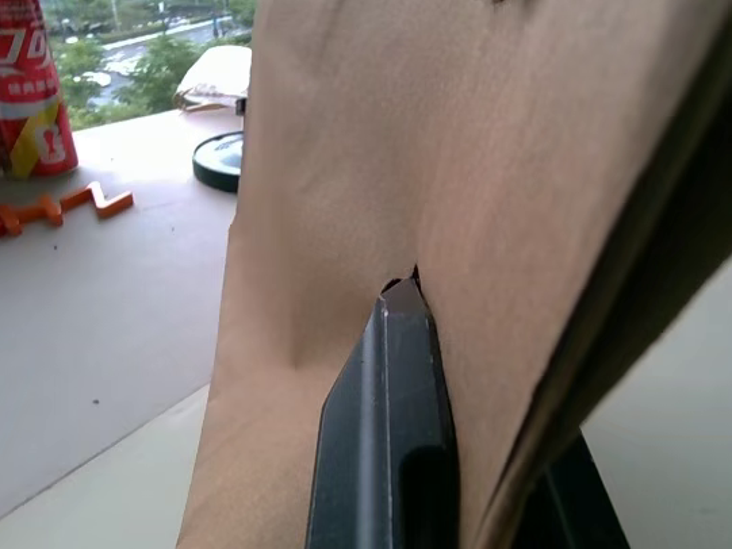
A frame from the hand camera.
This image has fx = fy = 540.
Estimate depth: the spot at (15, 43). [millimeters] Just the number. 353
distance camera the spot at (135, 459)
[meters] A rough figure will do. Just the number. 0.18
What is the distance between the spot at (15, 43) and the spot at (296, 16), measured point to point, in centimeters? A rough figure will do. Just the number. 32
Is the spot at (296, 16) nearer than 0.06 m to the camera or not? no
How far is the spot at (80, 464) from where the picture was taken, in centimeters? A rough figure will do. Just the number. 18
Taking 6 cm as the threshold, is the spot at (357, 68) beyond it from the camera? yes
